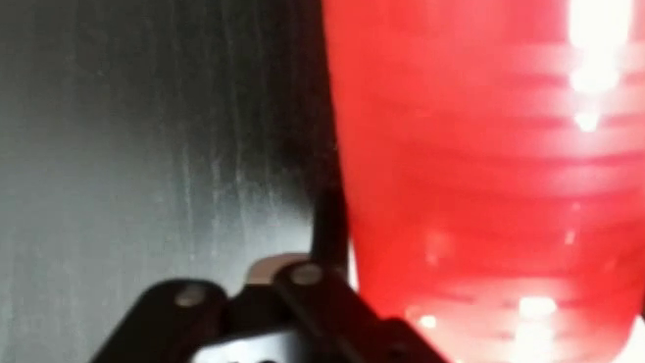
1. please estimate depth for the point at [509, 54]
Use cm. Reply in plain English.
The camera depth at the point at [509, 54] is 10.7 cm.
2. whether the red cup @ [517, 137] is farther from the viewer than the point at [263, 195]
No
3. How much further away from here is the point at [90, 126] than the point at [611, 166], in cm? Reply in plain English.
Compared with the point at [611, 166], the point at [90, 126] is farther from the lens by 5.5 cm.
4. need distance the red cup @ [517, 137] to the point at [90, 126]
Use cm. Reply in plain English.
The segment joining the red cup @ [517, 137] and the point at [90, 126] has a length of 10.5 cm.
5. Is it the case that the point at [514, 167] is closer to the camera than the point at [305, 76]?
Yes
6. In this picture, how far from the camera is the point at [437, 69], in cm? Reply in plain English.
From where the picture was taken, the point at [437, 69] is about 11.3 cm away.
